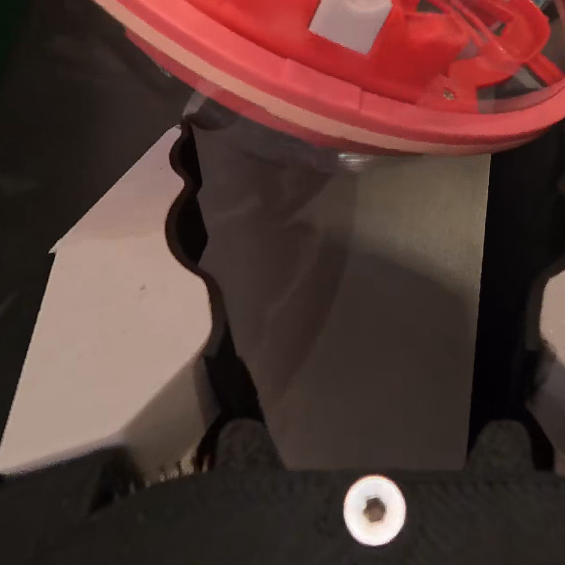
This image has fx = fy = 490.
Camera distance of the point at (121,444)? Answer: ~70 mm
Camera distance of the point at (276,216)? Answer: ~204 mm
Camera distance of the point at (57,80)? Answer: ~191 mm
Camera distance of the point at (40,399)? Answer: ~75 mm
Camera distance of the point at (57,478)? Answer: ~68 mm
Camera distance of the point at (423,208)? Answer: ~216 mm
